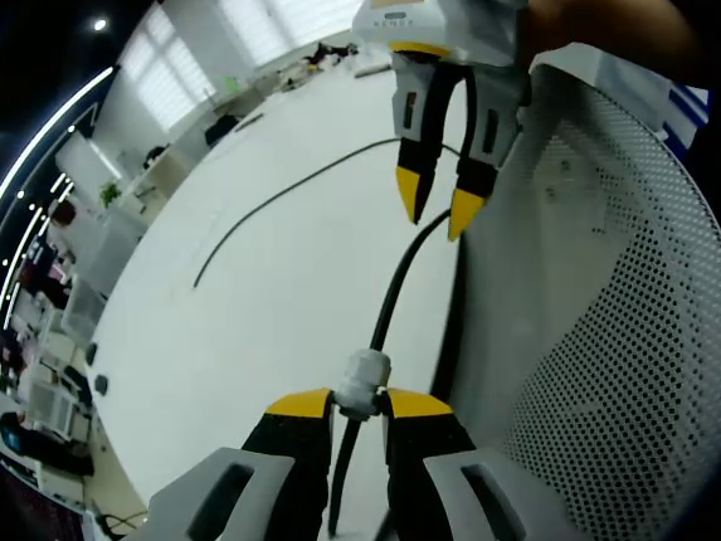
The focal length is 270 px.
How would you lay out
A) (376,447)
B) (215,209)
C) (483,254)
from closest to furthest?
(376,447), (483,254), (215,209)

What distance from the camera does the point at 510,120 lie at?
11.0cm

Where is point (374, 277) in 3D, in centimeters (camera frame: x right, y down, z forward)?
(1.7, 0.9, 33.6)

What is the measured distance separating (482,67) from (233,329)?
0.427 m

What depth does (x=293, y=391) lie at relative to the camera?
11.21 inches

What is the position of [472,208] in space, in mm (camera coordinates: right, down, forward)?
(71, -39, 155)

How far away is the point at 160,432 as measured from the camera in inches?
11.97

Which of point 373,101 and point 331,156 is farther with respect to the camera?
point 373,101

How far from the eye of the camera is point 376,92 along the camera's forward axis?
0.718 m

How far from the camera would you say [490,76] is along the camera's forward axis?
101 mm

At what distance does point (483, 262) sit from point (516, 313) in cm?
7.5

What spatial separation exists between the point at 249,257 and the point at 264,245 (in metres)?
0.035

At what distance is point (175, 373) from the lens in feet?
1.197

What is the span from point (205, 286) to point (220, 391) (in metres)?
0.227

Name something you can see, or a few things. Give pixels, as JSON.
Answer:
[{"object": "black cable", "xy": [394, 286]}, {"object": "cable gland", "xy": [361, 378]}]

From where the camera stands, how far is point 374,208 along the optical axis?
0.406 m

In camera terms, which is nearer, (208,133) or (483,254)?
(483,254)

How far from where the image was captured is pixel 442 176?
395 millimetres
